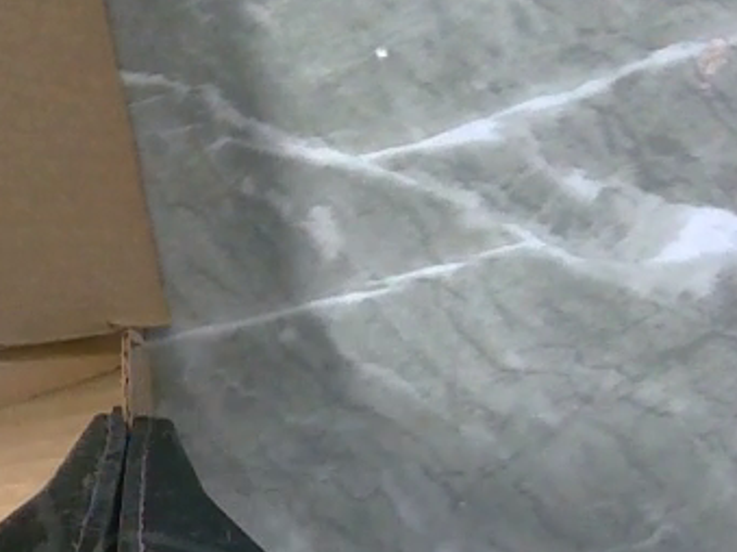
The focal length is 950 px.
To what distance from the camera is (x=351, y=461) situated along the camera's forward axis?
16.0 cm

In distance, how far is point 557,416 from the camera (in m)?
0.152

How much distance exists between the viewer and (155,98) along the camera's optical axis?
0.558 ft

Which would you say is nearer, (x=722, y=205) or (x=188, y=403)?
(x=722, y=205)

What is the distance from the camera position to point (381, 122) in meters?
0.159

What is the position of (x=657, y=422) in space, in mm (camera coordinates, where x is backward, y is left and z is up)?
(-148, -41, -22)

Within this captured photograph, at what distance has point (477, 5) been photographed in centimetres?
15.5

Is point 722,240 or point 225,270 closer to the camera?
point 722,240

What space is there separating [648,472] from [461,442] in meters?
0.027

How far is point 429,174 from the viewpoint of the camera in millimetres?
157

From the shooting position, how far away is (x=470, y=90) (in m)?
0.155

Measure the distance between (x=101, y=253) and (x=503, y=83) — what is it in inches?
2.71

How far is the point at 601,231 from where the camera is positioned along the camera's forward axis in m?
0.150

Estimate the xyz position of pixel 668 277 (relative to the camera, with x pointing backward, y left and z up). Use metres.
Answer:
(-0.147, -0.042, 0.000)

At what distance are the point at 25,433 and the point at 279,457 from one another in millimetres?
52

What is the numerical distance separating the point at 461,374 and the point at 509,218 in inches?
1.00

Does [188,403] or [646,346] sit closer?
[646,346]

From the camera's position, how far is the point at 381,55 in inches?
6.24

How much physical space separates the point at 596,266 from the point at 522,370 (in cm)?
1.9

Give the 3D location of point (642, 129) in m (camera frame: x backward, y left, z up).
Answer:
(-0.148, -0.038, 0.021)

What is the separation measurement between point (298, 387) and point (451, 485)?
0.030 m
